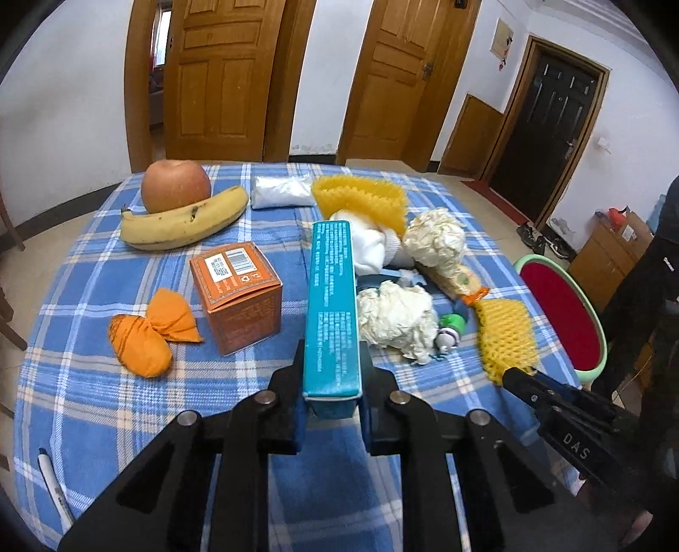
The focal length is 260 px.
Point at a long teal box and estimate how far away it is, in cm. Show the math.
Pixel: (332, 306)
Opposite edges: (306, 319), (356, 319)
Apparent size = 356 - 306 = 50 px
True size ~ 1.9 cm
Distance from the camera = focal length * true size / apparent size = 260 * 1.9 / 50 = 9.9 cm
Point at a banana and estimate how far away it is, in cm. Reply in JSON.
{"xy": [183, 225], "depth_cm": 19.0}
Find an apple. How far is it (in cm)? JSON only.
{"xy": [176, 185], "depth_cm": 19.5}
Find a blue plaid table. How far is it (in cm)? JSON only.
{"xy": [127, 404], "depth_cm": 11.0}
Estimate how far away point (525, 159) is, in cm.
201.3
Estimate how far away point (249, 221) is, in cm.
25.0
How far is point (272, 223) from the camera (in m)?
0.254
